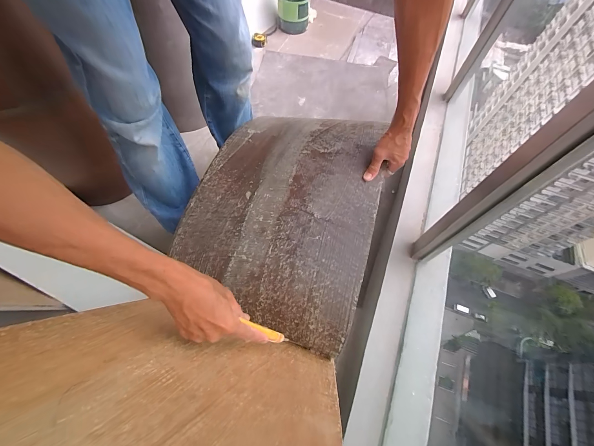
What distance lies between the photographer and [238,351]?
0.392 metres

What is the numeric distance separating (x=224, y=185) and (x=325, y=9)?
145.0cm

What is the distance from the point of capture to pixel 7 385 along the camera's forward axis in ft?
0.636

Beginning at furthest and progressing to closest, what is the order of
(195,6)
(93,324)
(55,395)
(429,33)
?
(195,6) → (429,33) → (93,324) → (55,395)

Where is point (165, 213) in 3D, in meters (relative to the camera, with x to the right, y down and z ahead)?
(-0.301, -0.022, 0.591)

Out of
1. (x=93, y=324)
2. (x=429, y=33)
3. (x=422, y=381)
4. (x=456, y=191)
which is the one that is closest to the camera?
(x=93, y=324)

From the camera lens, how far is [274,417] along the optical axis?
0.274 m

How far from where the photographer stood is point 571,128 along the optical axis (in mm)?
306

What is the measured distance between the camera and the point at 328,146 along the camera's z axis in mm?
555

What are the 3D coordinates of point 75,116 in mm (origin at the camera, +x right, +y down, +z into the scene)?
(-565, -273, 660)

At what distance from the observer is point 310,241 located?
0.480 metres

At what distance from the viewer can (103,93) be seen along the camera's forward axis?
39.8 centimetres

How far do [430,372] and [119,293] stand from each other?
84.2 cm

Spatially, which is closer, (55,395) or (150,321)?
(55,395)

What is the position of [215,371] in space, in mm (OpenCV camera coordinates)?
(-99, 181, 314)

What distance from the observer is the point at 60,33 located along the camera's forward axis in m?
0.339

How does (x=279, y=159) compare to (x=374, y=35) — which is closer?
(x=279, y=159)

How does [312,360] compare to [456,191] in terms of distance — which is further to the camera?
[456,191]

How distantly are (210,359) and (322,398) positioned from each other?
6.25 inches

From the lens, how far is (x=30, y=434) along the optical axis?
16.7cm

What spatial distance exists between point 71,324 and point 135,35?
40.5 centimetres

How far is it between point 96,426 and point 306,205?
1.307ft

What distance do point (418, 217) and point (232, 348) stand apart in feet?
1.924
